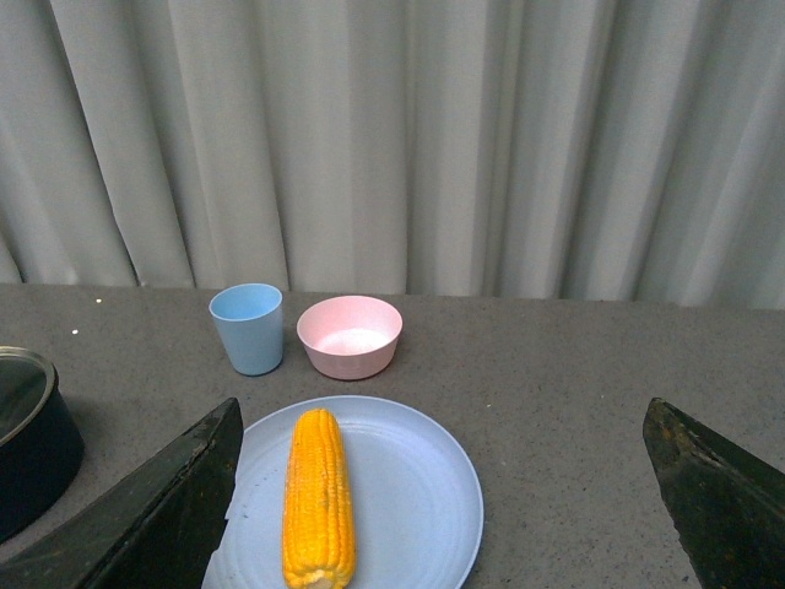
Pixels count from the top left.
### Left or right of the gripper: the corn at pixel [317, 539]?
Left

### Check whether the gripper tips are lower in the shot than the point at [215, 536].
No

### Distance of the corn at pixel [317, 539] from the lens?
32.5 cm

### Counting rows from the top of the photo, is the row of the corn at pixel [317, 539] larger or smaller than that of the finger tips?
Larger

